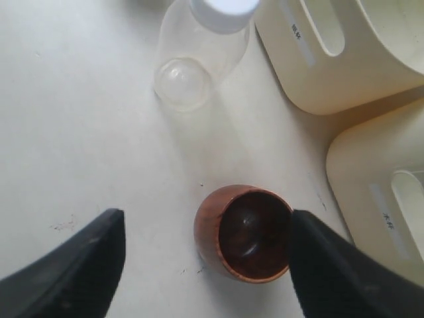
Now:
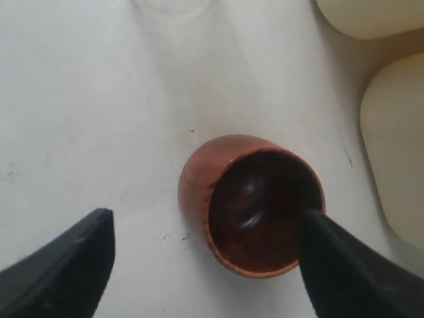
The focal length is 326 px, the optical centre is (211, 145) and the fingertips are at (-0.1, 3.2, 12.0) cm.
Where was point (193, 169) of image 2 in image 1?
[205, 208]
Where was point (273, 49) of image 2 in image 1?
[257, 125]
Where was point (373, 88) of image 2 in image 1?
[332, 148]
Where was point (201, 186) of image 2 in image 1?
[212, 218]
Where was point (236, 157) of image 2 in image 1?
[235, 196]
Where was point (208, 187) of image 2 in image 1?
[217, 217]
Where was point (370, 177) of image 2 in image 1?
[342, 217]
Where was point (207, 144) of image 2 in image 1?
[213, 192]
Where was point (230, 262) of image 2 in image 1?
[235, 271]
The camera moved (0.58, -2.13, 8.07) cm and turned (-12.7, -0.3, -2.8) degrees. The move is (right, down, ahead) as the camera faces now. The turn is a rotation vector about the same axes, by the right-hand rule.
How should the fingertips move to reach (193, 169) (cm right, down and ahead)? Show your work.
In image 1: (205, 208)
Lens distortion: small
With the camera's turn undone = (205, 208) rotated by (12.7, 0.3, 2.8) degrees = (206, 135)
Disparity in y = 135 − 169 = -34 px
Pixels from centre = 135 − 145 = -10 px
Depth = (focal length × move down − pixels from centre × move ahead) / disparity = (326 × (-2.13) − (-10) × 8.07) / (-34) = (-694.38 − (-80.7)) / (-34) = -613.68 / (-34) = 18.0 cm
Right of the camera = (x − centre x) × depth / focal length = (193 − 211) × 18.0 / 326 = -1.0 cm
Down from the camera = (y − centre y) × depth / focal length = (169 − 145) × 18.0 / 326 = 1.3 cm
From the fingertips = (right, down, depth) − fingertips = (-1.0, 1.3, 18.0) − (-0.1, 3.2, 12.0) = (-0.9, -1.9, 6.0) cm
Would closing now pinch that exact spot? no
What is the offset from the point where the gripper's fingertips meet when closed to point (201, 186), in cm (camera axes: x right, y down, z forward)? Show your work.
In image 1: (212, 218)
Lens distortion: small
With the camera's turn undone = (212, 218) rotated by (12.7, 0.3, 2.8) degrees = (212, 145)
Disparity in y = 145 − 186 = -41 px
Pixels from centre = 145 − 145 = 0 px
Depth = (focal length × move down − pixels from centre × move ahead) / disparity = (326 × (-2.13) − 0 × 8.07) / (-41) = (-694.38 − 0) / (-41) = -694.38 / (-41) = 16.9 cm
Right of the camera = (x − centre x) × depth / focal length = (201 − 211) × 16.9 / 326 = -0.5 cm
Down from the camera = (y − centre y) × depth / focal length = (186 − 145) × 16.9 / 326 = 2.1 cm
From the fingertips = (right, down, depth) − fingertips = (-0.5, 2.1, 16.9) − (-0.1, 3.2, 12.0) = (-0.4, -1.1, 4.9) cm
Would closing now pinch that exact spot? no
